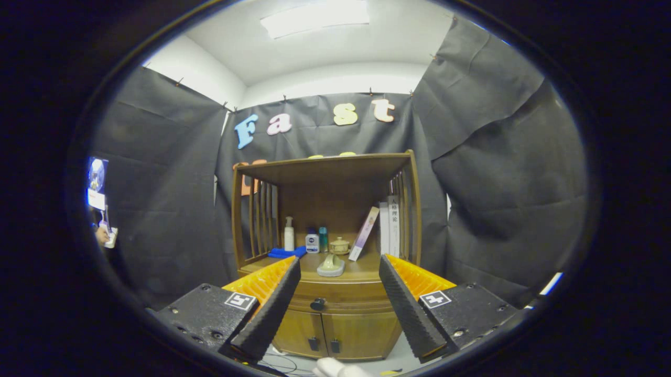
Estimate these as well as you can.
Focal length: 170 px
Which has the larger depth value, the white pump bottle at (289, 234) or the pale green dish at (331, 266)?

The white pump bottle.

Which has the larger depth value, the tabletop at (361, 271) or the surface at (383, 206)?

The surface at (383, 206).

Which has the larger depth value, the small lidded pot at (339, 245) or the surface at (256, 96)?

The surface at (256, 96).

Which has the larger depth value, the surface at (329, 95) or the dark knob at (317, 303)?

The surface at (329, 95).

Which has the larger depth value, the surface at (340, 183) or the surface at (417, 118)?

The surface at (417, 118).

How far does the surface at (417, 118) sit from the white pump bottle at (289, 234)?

134 cm.

